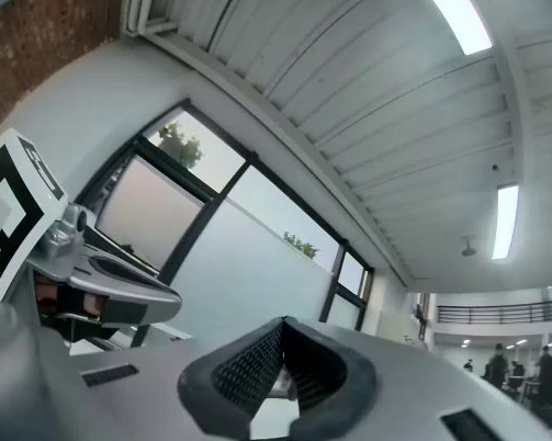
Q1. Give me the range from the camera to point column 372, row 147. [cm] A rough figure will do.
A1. The depth is 141 centimeters.

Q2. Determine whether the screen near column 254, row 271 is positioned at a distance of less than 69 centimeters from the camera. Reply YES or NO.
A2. NO.

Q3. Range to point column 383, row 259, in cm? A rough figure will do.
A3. 225 centimeters.

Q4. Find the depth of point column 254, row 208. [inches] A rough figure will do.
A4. 66 inches.

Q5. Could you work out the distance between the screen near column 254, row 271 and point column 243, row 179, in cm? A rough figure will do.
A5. About 93 centimeters apart.

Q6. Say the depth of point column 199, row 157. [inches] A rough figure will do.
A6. Somewhere near 60 inches.

